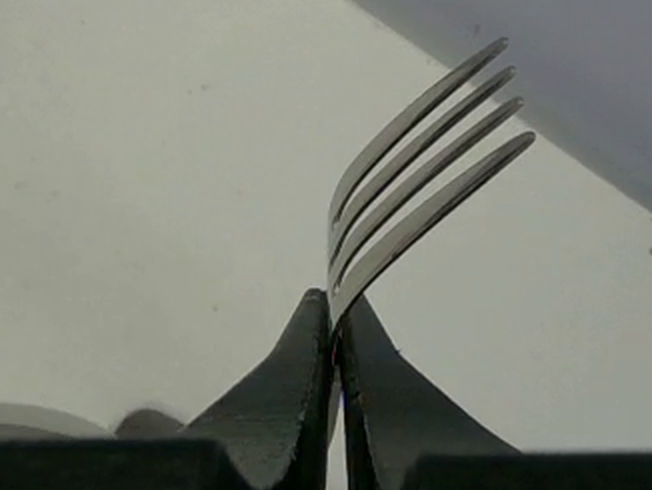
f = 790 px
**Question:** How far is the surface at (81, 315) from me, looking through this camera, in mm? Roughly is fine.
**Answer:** 344 millimetres

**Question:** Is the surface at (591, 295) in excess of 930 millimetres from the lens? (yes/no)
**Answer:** no

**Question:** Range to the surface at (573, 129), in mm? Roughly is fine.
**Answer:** 512 millimetres

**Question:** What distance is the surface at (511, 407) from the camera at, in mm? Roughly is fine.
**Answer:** 400 millimetres

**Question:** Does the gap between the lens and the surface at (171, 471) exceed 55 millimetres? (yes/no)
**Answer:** no

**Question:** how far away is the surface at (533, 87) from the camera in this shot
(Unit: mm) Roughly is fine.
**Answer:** 510 millimetres

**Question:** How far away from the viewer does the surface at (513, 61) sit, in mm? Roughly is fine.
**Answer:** 507 millimetres

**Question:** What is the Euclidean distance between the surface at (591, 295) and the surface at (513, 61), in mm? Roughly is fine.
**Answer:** 162 millimetres

